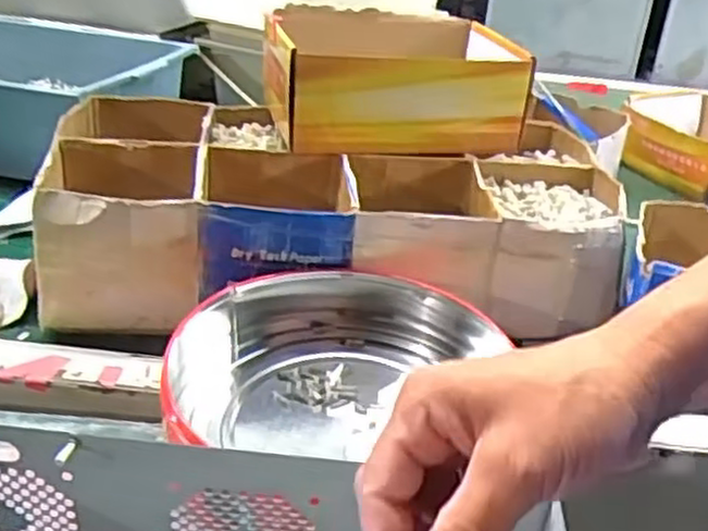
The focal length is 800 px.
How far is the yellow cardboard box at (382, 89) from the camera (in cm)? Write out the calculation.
Opposite edges: (263, 77), (531, 87)
Actual size ≈ 26.8 cm
Size in pixels = √((531 - 263)² + (87 - 77)²) = 268 px
Distance from the camera = focal length · actual size / size in pixels = 800 · 26.8 / 268 = 80.0 cm
